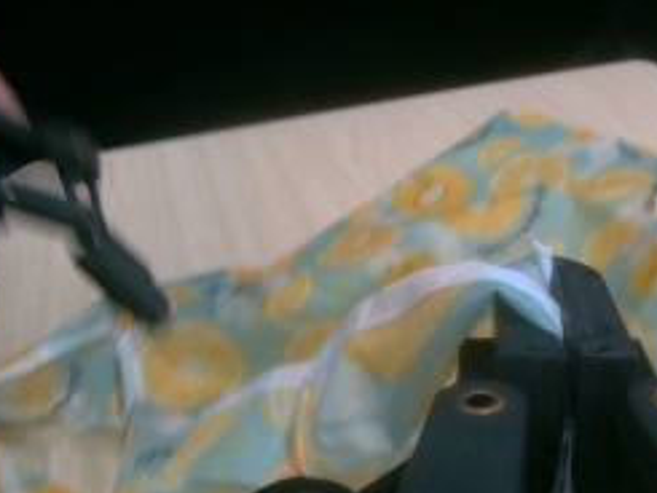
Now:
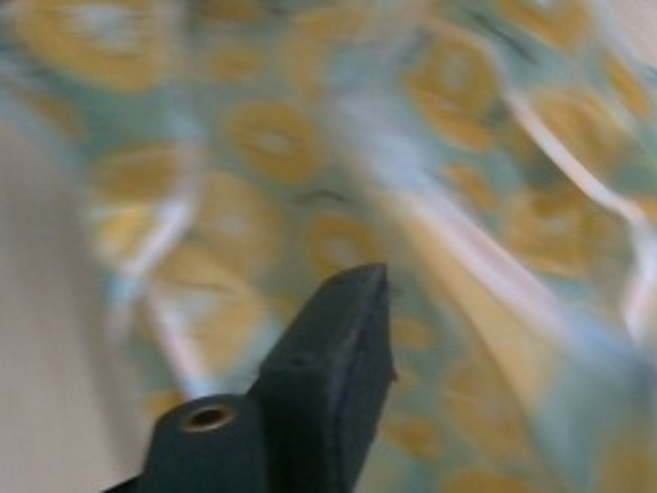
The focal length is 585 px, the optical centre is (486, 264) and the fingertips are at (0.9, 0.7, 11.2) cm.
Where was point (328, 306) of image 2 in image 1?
[505, 424]
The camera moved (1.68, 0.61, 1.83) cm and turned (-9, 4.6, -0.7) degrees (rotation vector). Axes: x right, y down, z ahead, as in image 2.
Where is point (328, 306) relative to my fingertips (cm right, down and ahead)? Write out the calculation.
In image 1: (505, 424)
Lens distortion: small
With the camera's turn undone = (505, 424) rotated by (9, -4.6, 0.7) degrees = (457, 329)
Disparity in x = 457 - 328 = 129 px
Pixels from centre = 457 - 486 = -29 px
Depth = (focal length * move right - pixels from centre * move ahead) / disparity = (585 * 1.68 - (-29) * 1.83) / 129 = (982.8 - (-53.07)) / 129 = 1035.87 / 129 = 8.0 cm
Right of the camera = (x - centre x) * depth / focal length = (328 - 486) * 8.0 / 585 = -2.2 cm
Down from the camera = (y - centre y) * depth / focal length = (306 - 264) * 8.0 / 585 = 0.6 cm
Offset = (right, down, depth) - fingertips = (-2.2, 0.6, 8.0) - (0.9, 0.7, 11.2) = (-3.1, -0.1, -3.2) cm
Is that point where the fingertips would close? maybe
